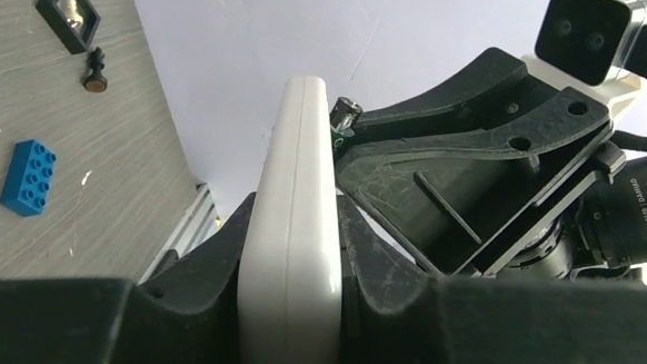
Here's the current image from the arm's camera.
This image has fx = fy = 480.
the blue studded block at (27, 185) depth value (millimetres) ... 428
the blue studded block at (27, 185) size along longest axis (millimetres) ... 67
